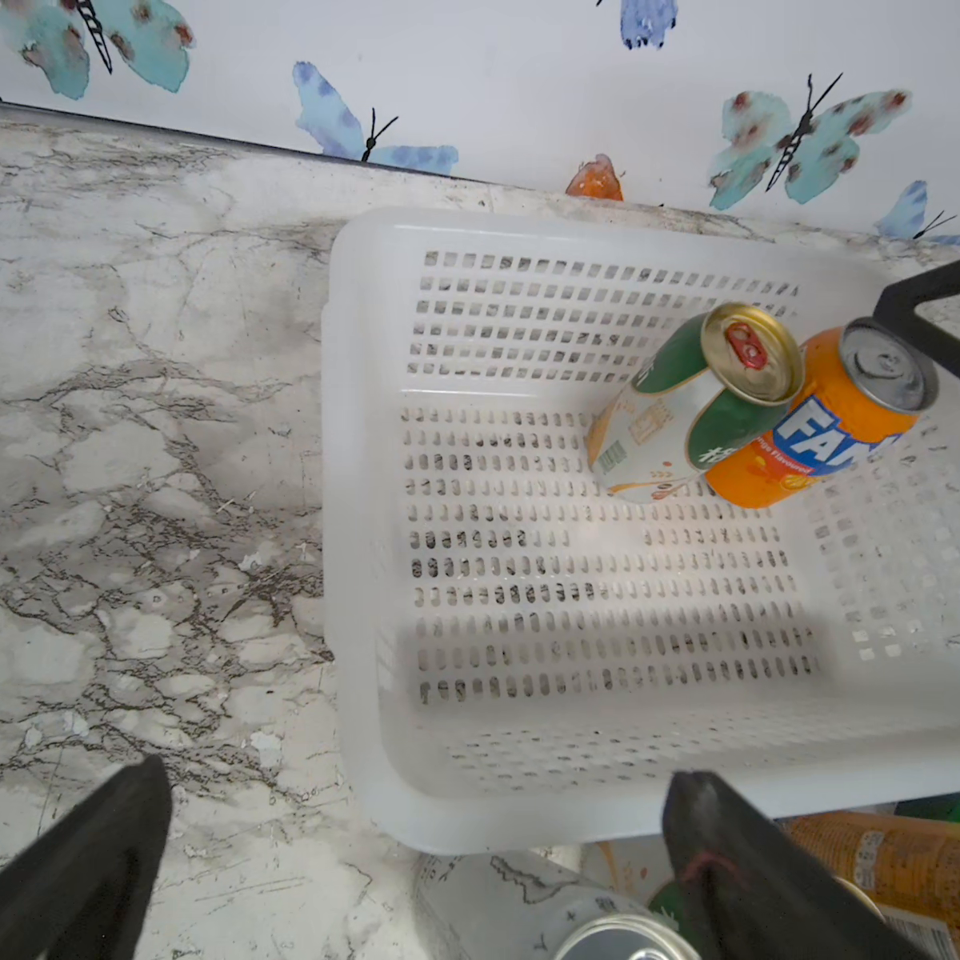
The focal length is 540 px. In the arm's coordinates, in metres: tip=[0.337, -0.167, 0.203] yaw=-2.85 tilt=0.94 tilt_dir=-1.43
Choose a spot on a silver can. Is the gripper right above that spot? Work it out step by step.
Silver can: at (517, 898)
Going straight down, the gripper lands at: (364, 786)
Gap right in the picture ≈ 0.047 m
Gap up in the picture ≈ -0.029 m
Picture right, in the arm's axes = (cos(yaw), sin(yaw)) = (cos(-2.85), sin(-2.85)) = (-0.958, -0.287)
Picture up, in the arm's axes = (-sin(yaw), cos(yaw)) = (0.287, -0.958)
Move = gap right · picture right + gap up · picture up = 0.047 · (-0.958, -0.287) + (-0.029) · (0.287, -0.958) = (-0.053, 0.014) m
New position = tip + move = (0.337, -0.167) + (-0.053, 0.014) = (0.284, -0.153) m
Length of the move = √((-0.053)² + 0.014²) = 0.055 m
Lined up (within 0.02 m)? 0.055 ≥ 0.02, so no
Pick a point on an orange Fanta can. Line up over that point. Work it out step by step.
Orange Fanta can: at (869, 388)
Going straight down, the gripper lands at: (364, 786)
Gap right in the picture ≈ 0.231 m
Gap up in the picture ≈ 0.155 m
Picture right, in the arm's axes = (cos(yaw), sin(yaw)) = (cos(-2.85), sin(-2.85)) = (-0.958, -0.287)
Picture up, in the arm's axes = (-sin(yaw), cos(yaw)) = (0.287, -0.958)
Move = gap right · picture right + gap up · picture up = 0.231 · (-0.958, -0.287) + 0.155 · (0.287, -0.958) = (-0.177, -0.215) m
New position = tip + move = (0.337, -0.167) + (-0.177, -0.215) = (0.160, -0.382) m
Length of the move = √((-0.177)² + (-0.215)²) = 0.278 m
Lined up before the move (within 0.02 m)? 0.278 ≥ 0.02, so no
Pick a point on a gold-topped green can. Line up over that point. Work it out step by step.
Gold-topped green can: at (720, 382)
Going straight down, the gripper lands at: (364, 786)
Gap right in the picture ≈ 0.155 m
Gap up in the picture ≈ 0.153 m
Picture right, in the arm's axes = (cos(yaw), sin(yaw)) = (cos(-2.85), sin(-2.85)) = (-0.958, -0.287)
Picture up, in the arm's axes = (-sin(yaw), cos(yaw)) = (0.287, -0.958)
Move = gap right · picture right + gap up · picture up = 0.155 · (-0.958, -0.287) + 0.153 · (0.287, -0.958) = (-0.105, -0.191) m
New position = tip + move = (0.337, -0.167) + (-0.105, -0.191) = (0.232, -0.358) m
Length of the move = √((-0.105)² + (-0.191)²) = 0.218 m
Lined up before the move (within 0.02 m)? 0.218 ≥ 0.02, so no
